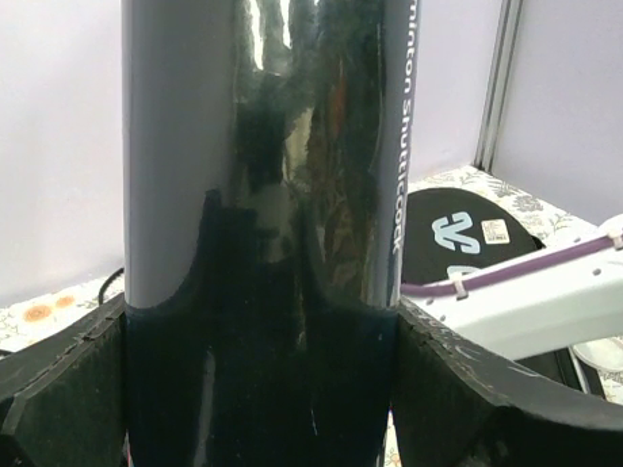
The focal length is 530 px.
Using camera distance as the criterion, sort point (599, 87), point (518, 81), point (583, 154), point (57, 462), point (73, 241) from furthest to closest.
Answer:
1. point (518, 81)
2. point (583, 154)
3. point (599, 87)
4. point (73, 241)
5. point (57, 462)

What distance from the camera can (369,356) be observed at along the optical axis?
112 millimetres

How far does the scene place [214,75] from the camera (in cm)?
9.2

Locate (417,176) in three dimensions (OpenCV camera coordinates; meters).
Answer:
(0.214, -0.115, 1.094)

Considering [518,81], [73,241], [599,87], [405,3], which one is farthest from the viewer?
[518,81]

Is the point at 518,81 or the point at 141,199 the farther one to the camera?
the point at 518,81

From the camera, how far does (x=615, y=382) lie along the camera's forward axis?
2.064 feet

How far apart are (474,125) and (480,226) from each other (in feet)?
1.035

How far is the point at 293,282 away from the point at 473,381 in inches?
1.38

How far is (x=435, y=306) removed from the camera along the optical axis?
35.7 cm

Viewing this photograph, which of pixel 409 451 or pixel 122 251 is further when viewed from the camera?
pixel 122 251

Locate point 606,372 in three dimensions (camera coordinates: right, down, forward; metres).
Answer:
(0.342, 0.163, 0.640)

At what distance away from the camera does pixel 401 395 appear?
122 mm

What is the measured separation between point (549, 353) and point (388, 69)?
64.1 cm

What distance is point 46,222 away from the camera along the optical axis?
2.377 feet

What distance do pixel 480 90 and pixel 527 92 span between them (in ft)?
0.288

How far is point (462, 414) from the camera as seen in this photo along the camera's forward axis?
8.6cm

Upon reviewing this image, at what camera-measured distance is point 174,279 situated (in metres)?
0.102

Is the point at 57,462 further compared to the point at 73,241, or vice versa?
the point at 73,241

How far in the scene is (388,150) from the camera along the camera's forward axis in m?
0.105

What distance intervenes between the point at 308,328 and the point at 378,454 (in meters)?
0.042

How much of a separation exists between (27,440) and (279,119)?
0.064 m

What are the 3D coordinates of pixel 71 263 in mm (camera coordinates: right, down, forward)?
(-365, 45, 773)
